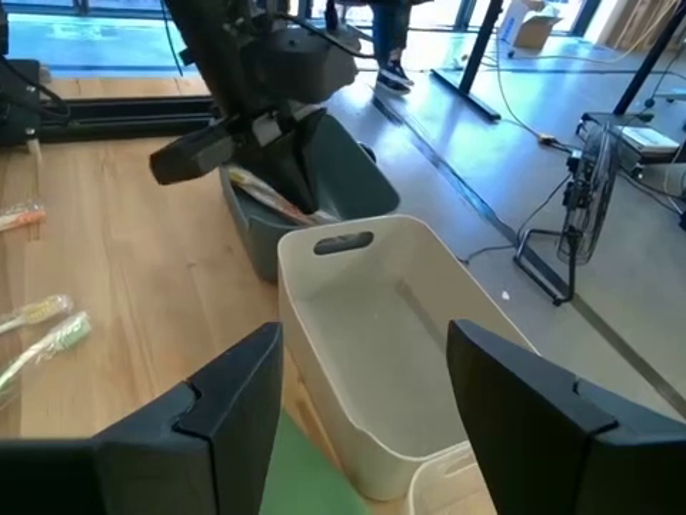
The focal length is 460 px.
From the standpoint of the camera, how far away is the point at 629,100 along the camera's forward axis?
304.9cm

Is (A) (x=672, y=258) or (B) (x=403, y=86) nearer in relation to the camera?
(A) (x=672, y=258)

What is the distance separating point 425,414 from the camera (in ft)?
1.169

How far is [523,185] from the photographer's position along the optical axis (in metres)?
2.440

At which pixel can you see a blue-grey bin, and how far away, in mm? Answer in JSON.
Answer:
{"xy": [335, 178], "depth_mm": 530}

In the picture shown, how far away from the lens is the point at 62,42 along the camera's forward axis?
2685mm

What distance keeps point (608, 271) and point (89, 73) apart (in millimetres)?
2777

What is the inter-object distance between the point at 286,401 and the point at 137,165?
34.3 centimetres

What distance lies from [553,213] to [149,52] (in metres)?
2.517

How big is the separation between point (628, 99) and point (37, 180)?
350.5 cm

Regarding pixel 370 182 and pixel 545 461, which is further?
pixel 370 182

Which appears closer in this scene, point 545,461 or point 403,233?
point 545,461

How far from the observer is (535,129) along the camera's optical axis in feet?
9.805

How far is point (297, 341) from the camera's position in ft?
1.141

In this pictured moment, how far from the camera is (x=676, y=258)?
2214 mm

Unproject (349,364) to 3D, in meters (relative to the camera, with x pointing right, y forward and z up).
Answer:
(0.005, 0.380, -0.087)

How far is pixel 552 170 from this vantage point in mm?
2625

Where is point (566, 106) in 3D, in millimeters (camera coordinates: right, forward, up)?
(1628, 3396, 1100)
